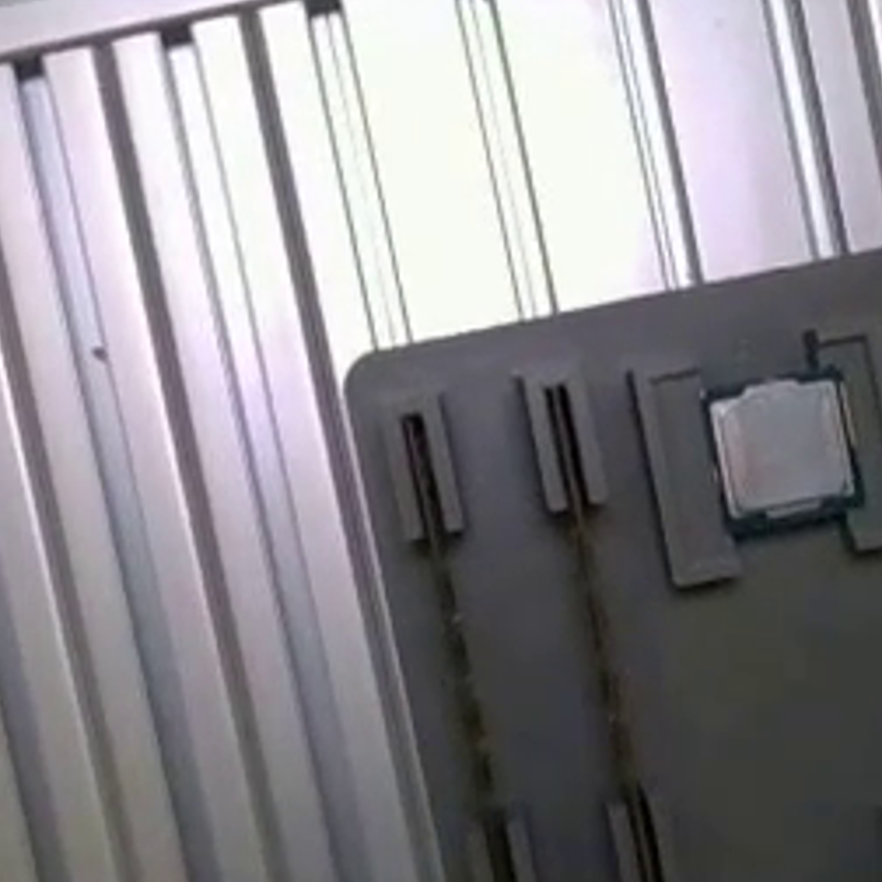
Q: Drawing a vertical line through the ram, how many of the matching strip and the ram lie strictly to its left in the picture: one or none?
A: one
Q: For someone facing the camera, would it be right to tell them the matching strip is on their left compared to the ram?
A: no
